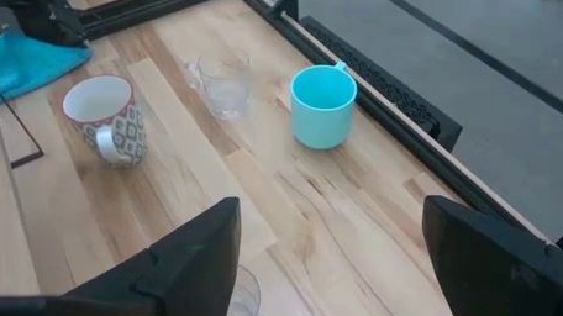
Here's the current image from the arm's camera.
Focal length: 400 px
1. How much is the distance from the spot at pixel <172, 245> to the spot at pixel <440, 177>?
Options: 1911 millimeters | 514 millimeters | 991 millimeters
514 millimeters
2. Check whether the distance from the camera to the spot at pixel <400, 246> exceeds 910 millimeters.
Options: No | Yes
No
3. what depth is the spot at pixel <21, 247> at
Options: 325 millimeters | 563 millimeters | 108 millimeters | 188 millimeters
325 millimeters
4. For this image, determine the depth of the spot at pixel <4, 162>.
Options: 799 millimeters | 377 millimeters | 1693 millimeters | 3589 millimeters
377 millimeters
